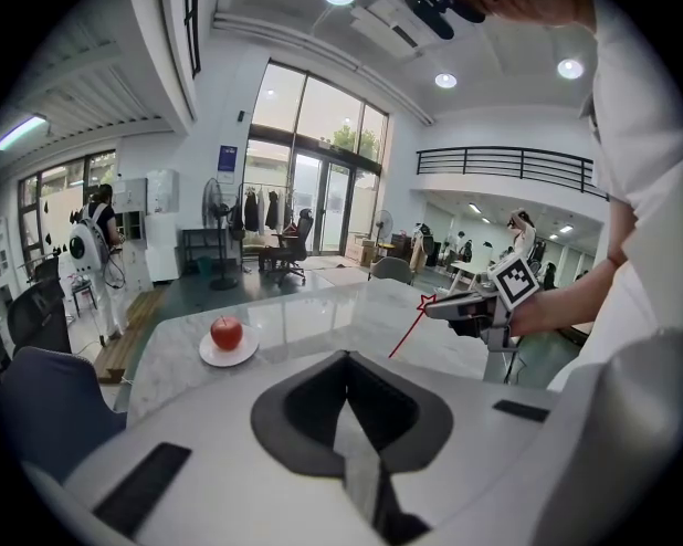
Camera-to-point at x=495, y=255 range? 439 centimeters.
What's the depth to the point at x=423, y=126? 412 centimeters.
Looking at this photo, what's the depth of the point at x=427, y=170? 435 centimeters.
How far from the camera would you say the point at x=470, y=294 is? 28 centimeters.
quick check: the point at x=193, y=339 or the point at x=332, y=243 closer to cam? The point at x=193, y=339.
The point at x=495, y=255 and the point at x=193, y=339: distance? 690 centimeters.
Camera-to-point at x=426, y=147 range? 420 centimeters.
